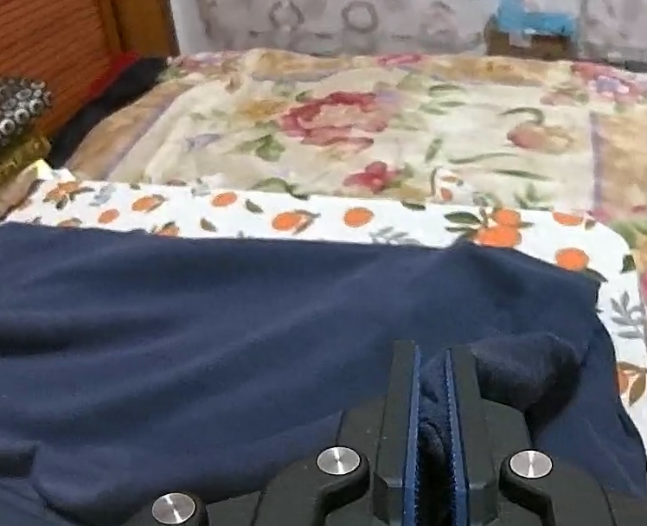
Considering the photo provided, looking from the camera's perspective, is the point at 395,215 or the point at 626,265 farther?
the point at 395,215

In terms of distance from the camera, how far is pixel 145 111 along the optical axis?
122.2 cm

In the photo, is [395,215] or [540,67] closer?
[395,215]

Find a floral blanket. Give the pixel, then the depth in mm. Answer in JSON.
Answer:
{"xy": [408, 122], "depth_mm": 1080}

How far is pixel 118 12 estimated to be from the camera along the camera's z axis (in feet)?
4.280

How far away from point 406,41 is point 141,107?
1.198 meters

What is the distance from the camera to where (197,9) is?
2211mm

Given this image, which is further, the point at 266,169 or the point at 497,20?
the point at 497,20

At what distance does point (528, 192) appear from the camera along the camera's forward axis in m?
0.821

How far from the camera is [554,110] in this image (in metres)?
1.038

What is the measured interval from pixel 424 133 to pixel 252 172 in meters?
0.350

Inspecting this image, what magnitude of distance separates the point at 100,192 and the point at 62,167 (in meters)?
0.716

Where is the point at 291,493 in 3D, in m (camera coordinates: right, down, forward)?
(-0.006, 0.034, 0.074)

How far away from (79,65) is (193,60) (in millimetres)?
370

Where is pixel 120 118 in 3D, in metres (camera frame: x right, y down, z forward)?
(-0.504, -0.332, 1.199)

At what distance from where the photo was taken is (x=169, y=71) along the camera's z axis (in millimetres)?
1411

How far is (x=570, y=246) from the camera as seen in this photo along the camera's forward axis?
30.6cm

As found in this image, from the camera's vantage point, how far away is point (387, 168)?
3.090ft
